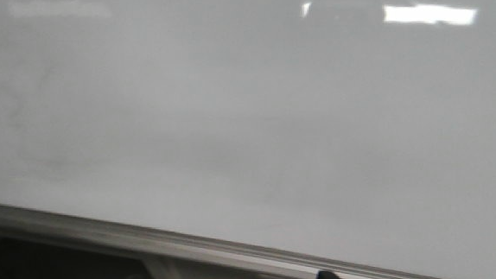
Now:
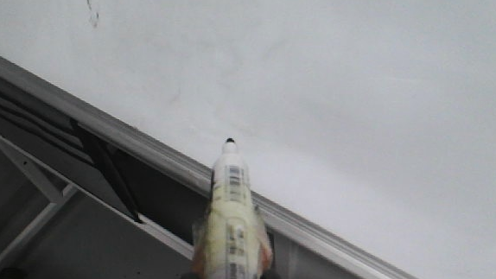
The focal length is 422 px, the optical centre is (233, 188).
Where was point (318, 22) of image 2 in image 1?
[71, 42]
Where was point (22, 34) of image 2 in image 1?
out of view
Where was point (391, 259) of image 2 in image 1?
[218, 236]
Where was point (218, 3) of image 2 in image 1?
out of view
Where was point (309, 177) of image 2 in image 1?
[123, 186]
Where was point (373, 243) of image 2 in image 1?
[198, 226]
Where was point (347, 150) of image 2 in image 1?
[143, 150]
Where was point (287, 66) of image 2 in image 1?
[63, 90]
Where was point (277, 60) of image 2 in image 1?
[52, 86]
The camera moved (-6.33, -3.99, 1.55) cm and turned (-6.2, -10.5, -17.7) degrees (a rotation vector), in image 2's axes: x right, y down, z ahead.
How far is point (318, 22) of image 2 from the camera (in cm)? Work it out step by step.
Same point in image 1: (71, 42)
Lens distortion: small
Corrected for the turn = (71, 42) rotated by (6.2, 10.5, 17.7) degrees = (206, -35)
Shift in x = 206 - 318 = -112 px
Pixels from centre = 206 - 233 = -27 px
Depth = (focal length × move right - pixels from centre × move ahead) / shift = (422 × (-6.33) - (-27) × 1.55) / (-112) = (-2671.26 - (-41.85)) / (-112) = -2629.41 / (-112) = 23.5 cm
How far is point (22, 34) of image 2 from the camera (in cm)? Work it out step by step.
Same point in image 1: out of view, so can't triangulate
Depth ≈ 38.5 cm
